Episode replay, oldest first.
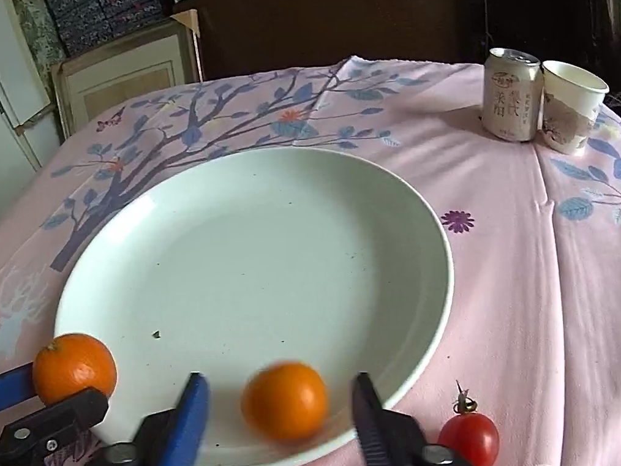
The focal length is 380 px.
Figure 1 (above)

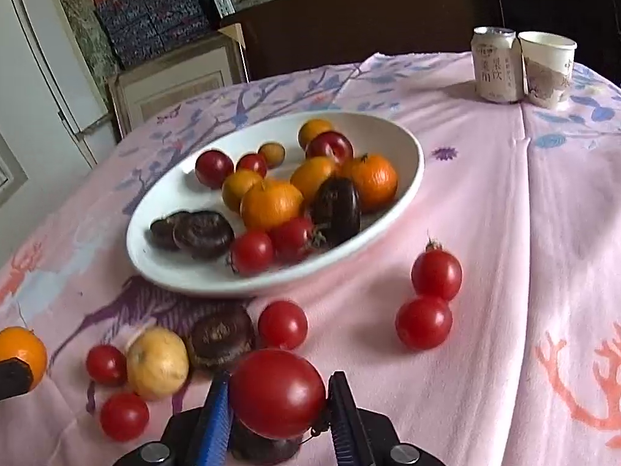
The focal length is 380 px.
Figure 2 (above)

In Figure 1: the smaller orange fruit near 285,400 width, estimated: 0.04 m
